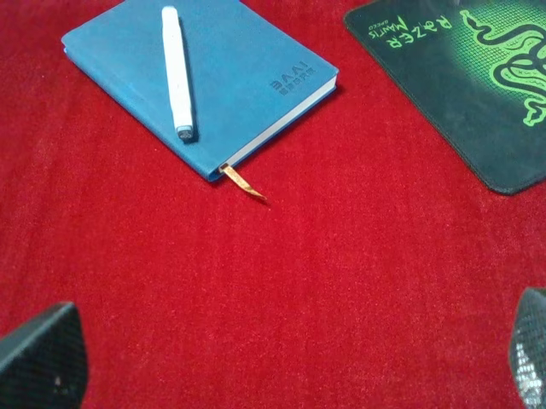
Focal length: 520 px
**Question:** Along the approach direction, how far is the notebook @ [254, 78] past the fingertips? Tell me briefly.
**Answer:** Something like 36 centimetres.

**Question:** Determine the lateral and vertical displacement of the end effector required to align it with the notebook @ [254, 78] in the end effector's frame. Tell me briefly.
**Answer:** Approximately 2 centimetres to the left and 0 centimetres up.

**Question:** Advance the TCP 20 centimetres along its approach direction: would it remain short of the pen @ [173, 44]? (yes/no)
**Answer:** yes

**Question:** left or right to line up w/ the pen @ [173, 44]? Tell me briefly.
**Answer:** Going by the photo, left.

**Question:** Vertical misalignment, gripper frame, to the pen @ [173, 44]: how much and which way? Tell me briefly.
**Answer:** Move 3 centimetres up.

